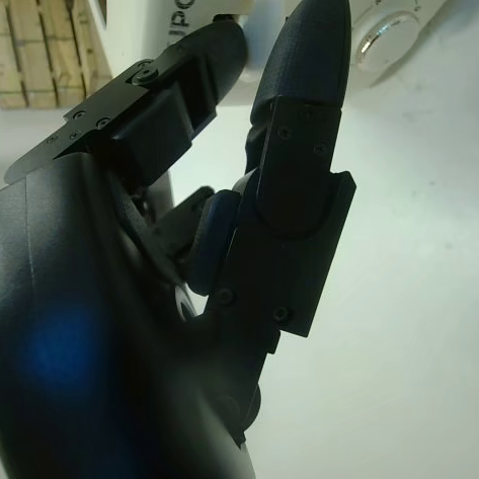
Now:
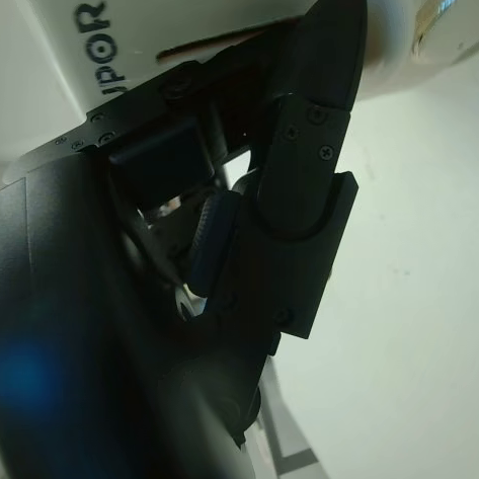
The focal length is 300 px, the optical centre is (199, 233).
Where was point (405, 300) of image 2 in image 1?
[364, 241]
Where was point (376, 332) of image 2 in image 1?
[341, 275]
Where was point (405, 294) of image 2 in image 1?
[364, 236]
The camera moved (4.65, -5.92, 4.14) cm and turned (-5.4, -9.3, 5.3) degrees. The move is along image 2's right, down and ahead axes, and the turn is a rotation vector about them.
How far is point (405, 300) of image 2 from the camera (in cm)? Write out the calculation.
Same point in image 1: (364, 241)
Lens distortion: small
Corrected for the turn = (364, 241) rotated by (5.4, 9.3, -5.3) degrees = (434, 192)
Parallax in y = 192 - 300 = -108 px
Pixels from centre = 192 - 233 = -41 px
Depth = (focal length × move down - pixels from centre × move ahead) / parallax = (300 × (-5.92) - (-41) × 4.14) / (-108) = (-1776 - (-169.74)) / (-108) = -1606.26 / (-108) = 14.9 cm
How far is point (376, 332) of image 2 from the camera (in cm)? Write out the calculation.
Same point in image 1: (341, 275)
Lens distortion: small
Corrected for the turn = (341, 275) rotated by (5.4, 9.3, -5.3) degrees = (407, 232)
Parallax in y = 232 - 332 = -100 px
Pixels from centre = 232 - 233 = -1 px
Depth = (focal length × move down - pixels from centre × move ahead) / parallax = (300 × (-5.92) - (-1) × 4.14) / (-100) = (-1776 - (-4.14)) / (-100) = -1771.86 / (-100) = 17.7 cm
